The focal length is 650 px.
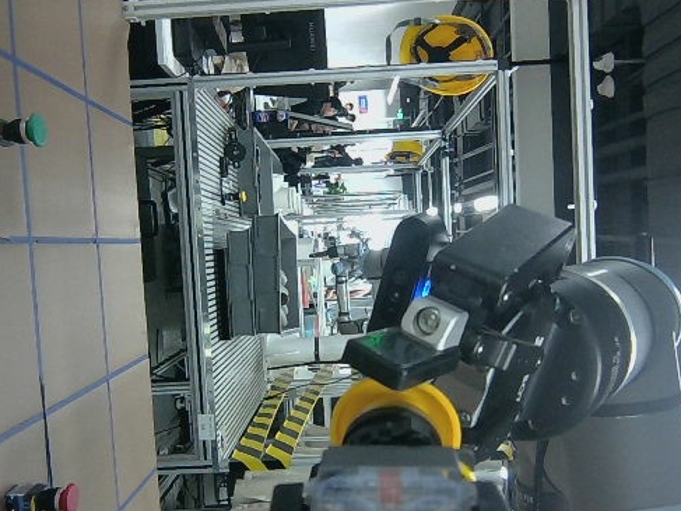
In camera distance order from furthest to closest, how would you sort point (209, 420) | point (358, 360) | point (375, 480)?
point (209, 420) → point (358, 360) → point (375, 480)

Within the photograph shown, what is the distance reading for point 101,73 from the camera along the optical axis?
1188mm

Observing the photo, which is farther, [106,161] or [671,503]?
[106,161]

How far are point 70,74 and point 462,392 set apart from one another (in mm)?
1001

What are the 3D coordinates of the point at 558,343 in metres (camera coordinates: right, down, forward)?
(0.094, 0.038, 0.281)

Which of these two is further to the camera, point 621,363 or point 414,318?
point 621,363

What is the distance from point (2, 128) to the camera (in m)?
0.76

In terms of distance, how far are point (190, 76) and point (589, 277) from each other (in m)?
1.88

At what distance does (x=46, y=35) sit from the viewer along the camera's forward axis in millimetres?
974

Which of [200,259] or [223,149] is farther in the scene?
[223,149]

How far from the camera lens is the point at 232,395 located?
2.35 meters

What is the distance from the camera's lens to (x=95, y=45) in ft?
3.84

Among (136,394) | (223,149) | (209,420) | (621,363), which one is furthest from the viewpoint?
(223,149)

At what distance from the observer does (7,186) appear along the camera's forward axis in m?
0.83

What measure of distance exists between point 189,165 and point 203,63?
1.551 feet

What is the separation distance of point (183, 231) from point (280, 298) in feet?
1.36

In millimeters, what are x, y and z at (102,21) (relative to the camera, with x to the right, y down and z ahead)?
(-440, -431, 1215)

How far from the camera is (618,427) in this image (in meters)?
0.39

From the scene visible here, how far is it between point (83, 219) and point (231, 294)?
1176 millimetres

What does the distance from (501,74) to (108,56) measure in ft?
4.31

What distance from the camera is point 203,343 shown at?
2010 mm

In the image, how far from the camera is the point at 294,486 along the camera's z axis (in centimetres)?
15.2

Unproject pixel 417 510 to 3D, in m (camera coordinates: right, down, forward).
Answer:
(0.016, 0.052, 0.130)
